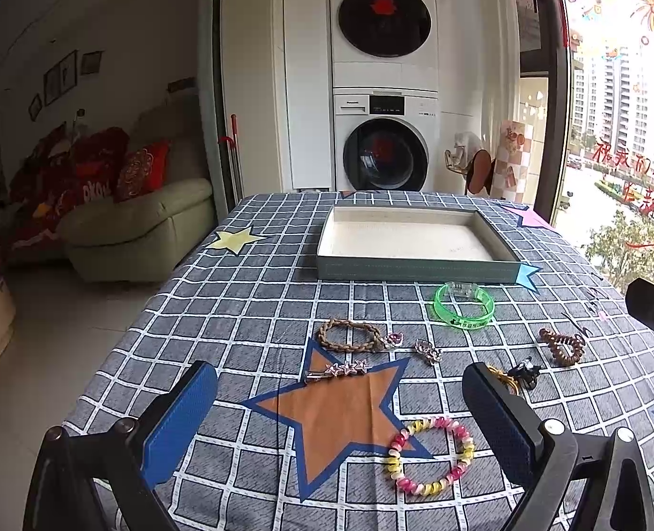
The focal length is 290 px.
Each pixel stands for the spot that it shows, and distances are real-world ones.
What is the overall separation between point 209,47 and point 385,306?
1479 mm

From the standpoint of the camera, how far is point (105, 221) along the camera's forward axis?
1.136m

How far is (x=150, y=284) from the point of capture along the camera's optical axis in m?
1.400

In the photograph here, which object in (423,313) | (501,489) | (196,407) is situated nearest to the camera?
(196,407)

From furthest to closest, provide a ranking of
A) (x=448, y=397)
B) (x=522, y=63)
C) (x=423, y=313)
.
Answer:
(x=522, y=63)
(x=423, y=313)
(x=448, y=397)

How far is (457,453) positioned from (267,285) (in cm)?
30.4

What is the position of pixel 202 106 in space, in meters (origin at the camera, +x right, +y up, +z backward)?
(-0.631, 0.804, -1.229)

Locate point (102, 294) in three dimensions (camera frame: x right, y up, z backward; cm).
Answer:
(-132.8, -15.4, -135.1)

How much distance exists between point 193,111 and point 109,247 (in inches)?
37.98

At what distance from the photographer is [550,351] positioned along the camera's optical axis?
24.7 cm

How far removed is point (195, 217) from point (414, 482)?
56.23 inches

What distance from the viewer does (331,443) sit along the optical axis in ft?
0.647

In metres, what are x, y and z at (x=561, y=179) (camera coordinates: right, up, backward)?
(1.135, 0.440, -1.051)

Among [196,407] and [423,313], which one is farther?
[423,313]

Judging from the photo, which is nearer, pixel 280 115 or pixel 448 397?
pixel 448 397

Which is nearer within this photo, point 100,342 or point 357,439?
point 357,439

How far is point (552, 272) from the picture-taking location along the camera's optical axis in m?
0.379

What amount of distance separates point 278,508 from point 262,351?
0.533ft

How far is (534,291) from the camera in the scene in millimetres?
343

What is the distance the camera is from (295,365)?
27.0 centimetres

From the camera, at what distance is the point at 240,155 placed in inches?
52.06

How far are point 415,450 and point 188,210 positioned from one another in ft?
4.434

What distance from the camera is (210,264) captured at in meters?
0.456
